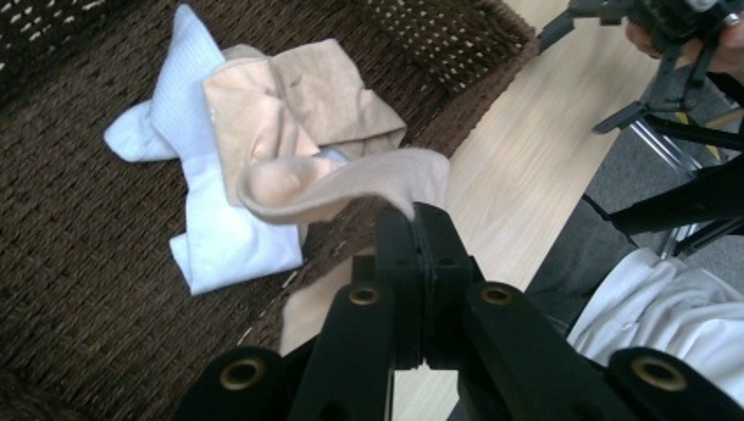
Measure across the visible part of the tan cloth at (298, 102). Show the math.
Actual size ≈ 11.7 cm
Edge pixels: (216, 133), (359, 81)
Apparent size = sqrt((359 - 216)^2 + (133 - 81)^2) = 152 px
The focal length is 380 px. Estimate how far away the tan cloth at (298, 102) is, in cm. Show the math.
Distance from the camera = focal length * actual size / apparent size = 380 * 11.7 / 152 = 29.2 cm
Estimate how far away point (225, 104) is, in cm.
25.6
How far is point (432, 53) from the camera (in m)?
0.32
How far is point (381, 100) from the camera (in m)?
0.32
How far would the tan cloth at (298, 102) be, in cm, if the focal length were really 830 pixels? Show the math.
Distance from the camera = focal length * actual size / apparent size = 830 * 11.7 / 152 = 63.9 cm
